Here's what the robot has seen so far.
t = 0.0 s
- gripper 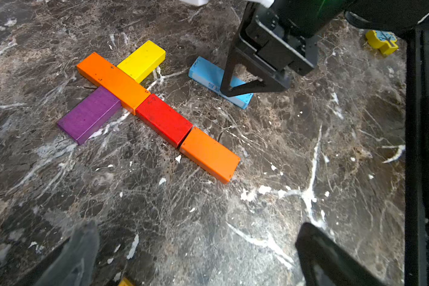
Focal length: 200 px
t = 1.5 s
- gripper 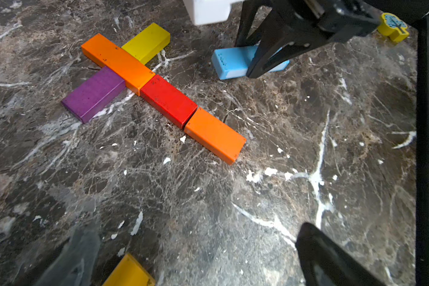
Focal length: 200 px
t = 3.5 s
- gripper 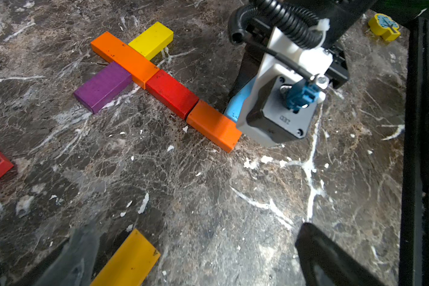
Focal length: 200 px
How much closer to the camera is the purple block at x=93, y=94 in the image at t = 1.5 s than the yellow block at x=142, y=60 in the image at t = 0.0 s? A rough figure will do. 5 centimeters.
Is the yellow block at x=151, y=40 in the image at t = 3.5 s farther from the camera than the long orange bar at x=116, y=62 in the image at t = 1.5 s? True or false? True.
